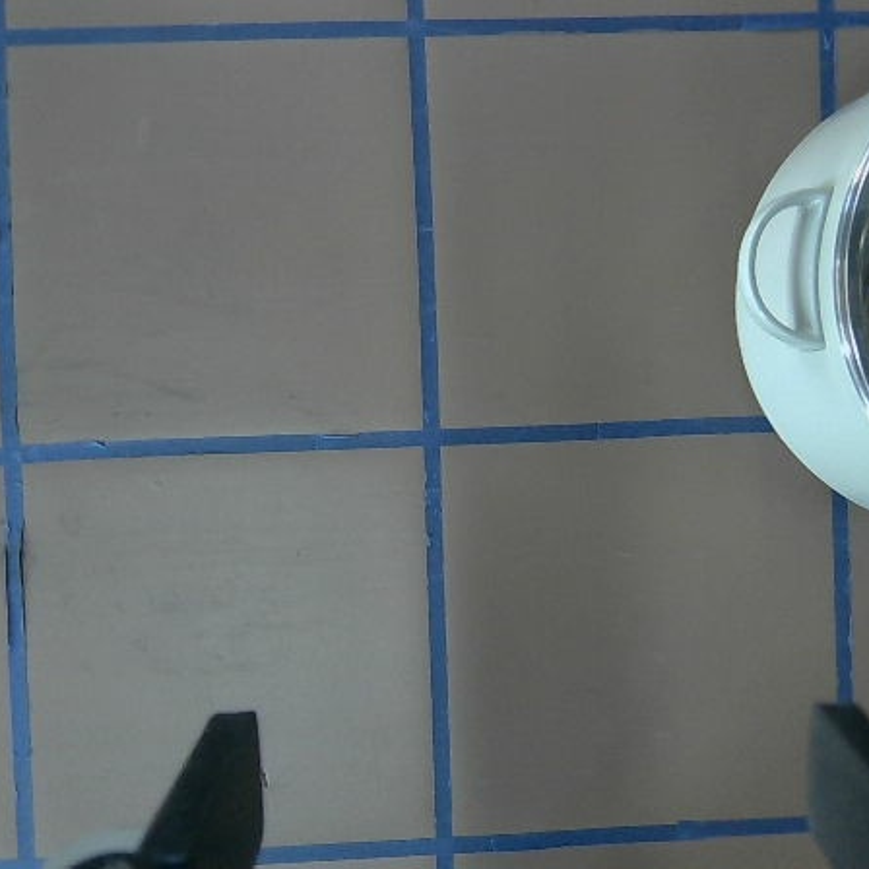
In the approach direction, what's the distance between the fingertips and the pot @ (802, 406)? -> about 28.6 centimetres
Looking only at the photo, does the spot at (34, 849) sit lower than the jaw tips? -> yes
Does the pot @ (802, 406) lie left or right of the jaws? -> right
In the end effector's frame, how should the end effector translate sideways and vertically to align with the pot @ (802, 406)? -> right by 15.8 centimetres and up by 2.8 centimetres
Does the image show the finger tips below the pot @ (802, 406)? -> yes
